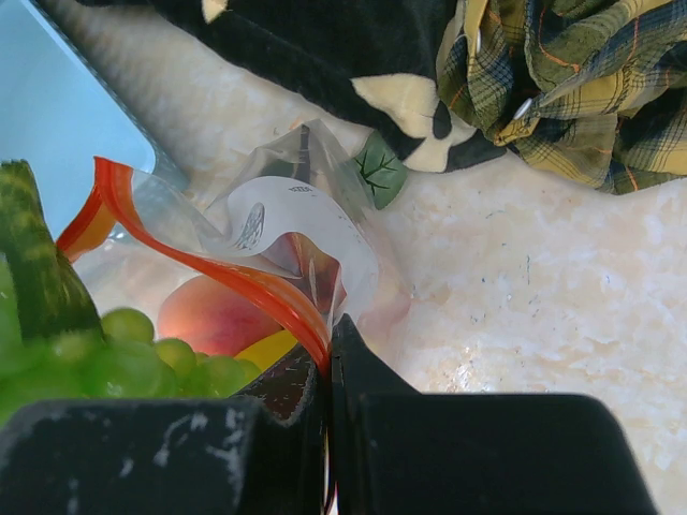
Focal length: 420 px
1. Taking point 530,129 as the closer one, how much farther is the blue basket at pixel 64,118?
18.2 centimeters
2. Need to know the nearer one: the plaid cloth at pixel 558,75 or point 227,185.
the plaid cloth at pixel 558,75
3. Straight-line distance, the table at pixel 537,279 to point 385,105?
19.3 centimeters
